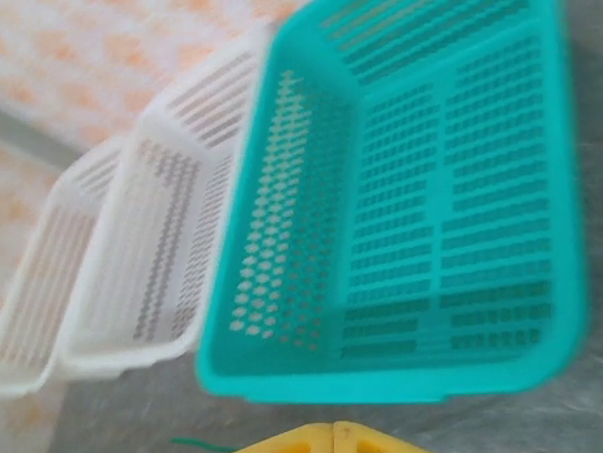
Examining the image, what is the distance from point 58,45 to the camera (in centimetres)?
66.8

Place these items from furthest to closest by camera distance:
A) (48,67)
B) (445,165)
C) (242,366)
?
(48,67) → (445,165) → (242,366)

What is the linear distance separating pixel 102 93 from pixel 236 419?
0.504 meters

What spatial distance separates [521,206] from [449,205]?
0.059m

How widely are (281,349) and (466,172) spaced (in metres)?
0.199

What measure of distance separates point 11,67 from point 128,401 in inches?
18.70

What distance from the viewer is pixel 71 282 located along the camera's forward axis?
822mm

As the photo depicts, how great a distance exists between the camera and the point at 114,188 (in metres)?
0.643

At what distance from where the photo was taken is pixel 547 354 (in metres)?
0.193

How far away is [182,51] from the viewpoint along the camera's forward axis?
2.104 ft

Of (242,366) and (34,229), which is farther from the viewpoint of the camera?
(34,229)

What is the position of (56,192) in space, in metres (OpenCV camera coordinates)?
(-0.391, -0.053, 0.845)

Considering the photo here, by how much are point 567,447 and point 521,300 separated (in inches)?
3.55

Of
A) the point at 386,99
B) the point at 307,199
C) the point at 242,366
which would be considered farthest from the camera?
the point at 386,99

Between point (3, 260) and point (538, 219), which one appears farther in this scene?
point (3, 260)

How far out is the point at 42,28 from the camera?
0.648 meters

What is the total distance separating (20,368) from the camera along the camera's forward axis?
0.747 m

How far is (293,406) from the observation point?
0.423 meters

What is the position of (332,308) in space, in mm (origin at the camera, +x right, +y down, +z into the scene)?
(26, 69, 426)

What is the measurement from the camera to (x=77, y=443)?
0.665 m

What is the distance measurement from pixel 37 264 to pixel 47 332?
10.5cm

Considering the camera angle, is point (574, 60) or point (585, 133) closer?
point (585, 133)

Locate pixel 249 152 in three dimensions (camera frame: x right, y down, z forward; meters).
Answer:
(-0.043, -0.062, 0.437)
